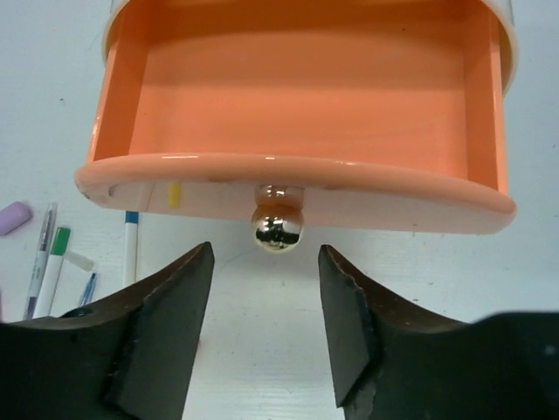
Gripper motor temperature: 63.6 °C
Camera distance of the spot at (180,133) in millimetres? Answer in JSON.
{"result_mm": 190}

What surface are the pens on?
A plain white surface

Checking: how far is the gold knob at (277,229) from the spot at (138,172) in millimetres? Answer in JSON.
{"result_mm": 57}

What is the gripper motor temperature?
The gripper motor temperature is 63.6 °C.

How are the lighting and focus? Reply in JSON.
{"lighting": "bright", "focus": "slightly soft"}

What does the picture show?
Two dark gripper fingers near the shiny round knob of an open, empty orange drawer, with pens and markers lying to the left.

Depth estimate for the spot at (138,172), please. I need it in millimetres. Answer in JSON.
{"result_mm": 119}

